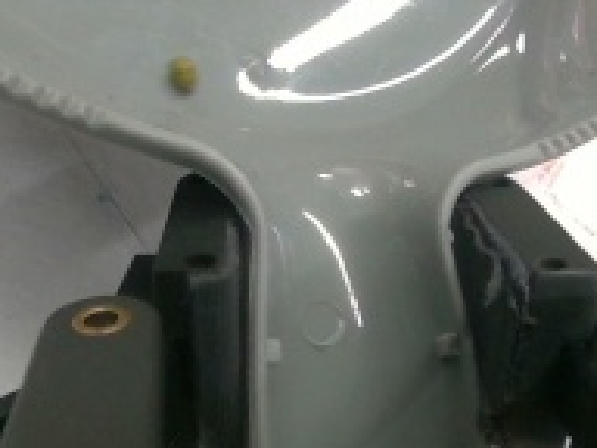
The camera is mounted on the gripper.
[INFO] point (446, 415) camera distance: 80 millimetres
[INFO] point (132, 228) camera distance: 143 millimetres
[INFO] point (13, 219) camera distance: 134 millimetres
[INFO] point (446, 294) camera distance: 87 millimetres
[INFO] point (160, 14) camera distance: 113 millimetres
